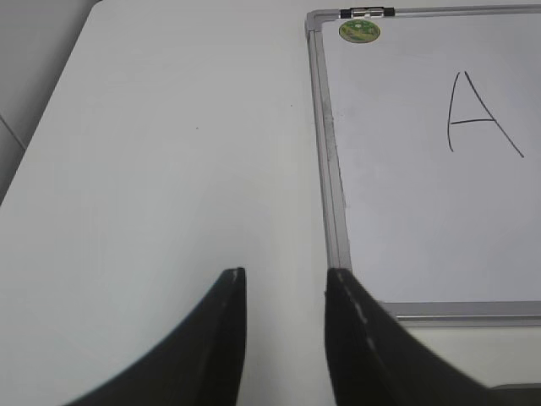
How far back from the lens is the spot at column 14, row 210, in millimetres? approx. 420 mm
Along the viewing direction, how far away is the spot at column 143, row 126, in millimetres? approx. 487 mm
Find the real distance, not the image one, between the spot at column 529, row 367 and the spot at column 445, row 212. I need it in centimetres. approx. 14.2 cm
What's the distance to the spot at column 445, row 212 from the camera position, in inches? approx. 15.7 in
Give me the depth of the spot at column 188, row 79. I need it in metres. approx. 0.537 m
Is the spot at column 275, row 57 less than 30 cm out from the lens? no
